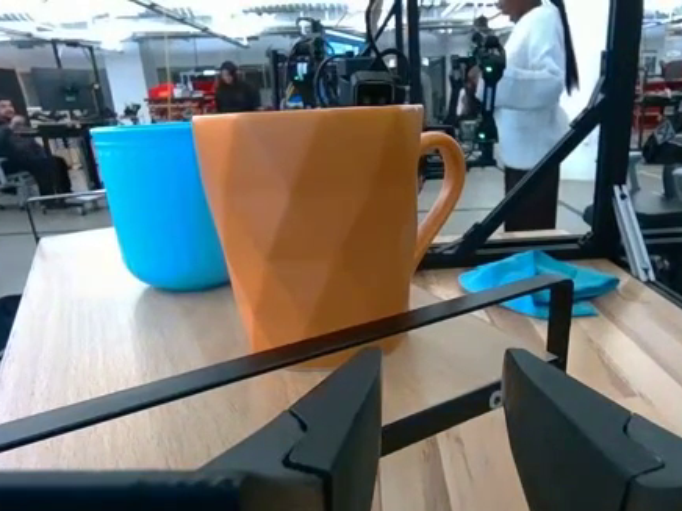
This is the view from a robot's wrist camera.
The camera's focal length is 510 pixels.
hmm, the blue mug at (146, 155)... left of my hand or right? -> Going by the photo, left.
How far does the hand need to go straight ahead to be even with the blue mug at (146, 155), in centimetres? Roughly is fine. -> About 18 centimetres.
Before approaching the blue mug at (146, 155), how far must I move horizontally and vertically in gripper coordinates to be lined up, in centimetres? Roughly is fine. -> Shift 15 centimetres to the left and 3 centimetres up.
